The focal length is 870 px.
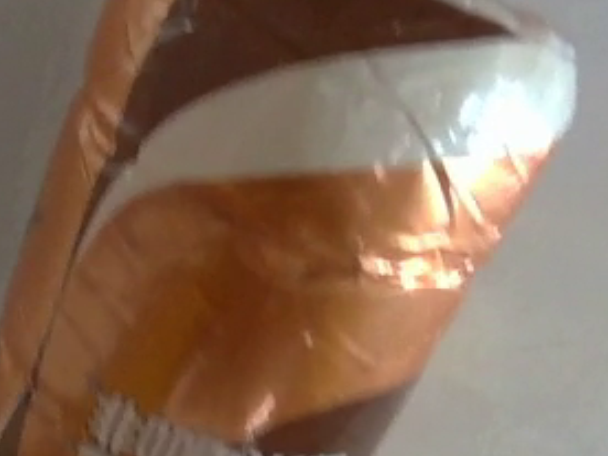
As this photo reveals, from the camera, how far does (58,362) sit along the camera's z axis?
0.11m

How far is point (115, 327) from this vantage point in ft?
0.33

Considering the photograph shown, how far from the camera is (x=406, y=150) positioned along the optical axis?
0.306ft

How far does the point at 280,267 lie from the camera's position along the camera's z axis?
0.10 metres

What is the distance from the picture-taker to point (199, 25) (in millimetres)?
94

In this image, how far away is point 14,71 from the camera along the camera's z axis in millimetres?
150

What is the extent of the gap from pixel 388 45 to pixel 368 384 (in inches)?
1.53

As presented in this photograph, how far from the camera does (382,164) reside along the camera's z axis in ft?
0.30

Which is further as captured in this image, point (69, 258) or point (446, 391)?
point (446, 391)

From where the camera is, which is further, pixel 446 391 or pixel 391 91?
pixel 446 391

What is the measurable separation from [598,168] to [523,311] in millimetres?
27

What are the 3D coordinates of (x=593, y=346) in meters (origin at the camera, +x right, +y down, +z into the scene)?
(0.050, 0.021, 0.160)

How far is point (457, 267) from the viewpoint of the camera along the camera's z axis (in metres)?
0.10

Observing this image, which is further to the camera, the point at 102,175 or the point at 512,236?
the point at 512,236

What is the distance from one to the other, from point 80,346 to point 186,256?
0.065ft

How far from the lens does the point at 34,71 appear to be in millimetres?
150

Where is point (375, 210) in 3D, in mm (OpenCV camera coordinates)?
(7, -2, 94)

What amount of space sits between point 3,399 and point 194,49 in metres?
0.06

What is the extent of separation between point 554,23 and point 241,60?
0.08 meters

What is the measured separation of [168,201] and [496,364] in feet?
0.28

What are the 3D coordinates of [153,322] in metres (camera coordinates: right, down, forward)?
(-0.017, 0.011, 0.098)
